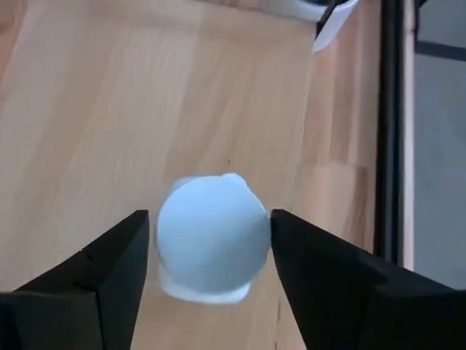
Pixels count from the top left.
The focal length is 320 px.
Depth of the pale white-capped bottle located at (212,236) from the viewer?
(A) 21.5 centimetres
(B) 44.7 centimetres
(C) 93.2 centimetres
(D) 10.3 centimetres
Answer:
(D)
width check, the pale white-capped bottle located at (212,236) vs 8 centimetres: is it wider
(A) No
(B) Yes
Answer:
(A)
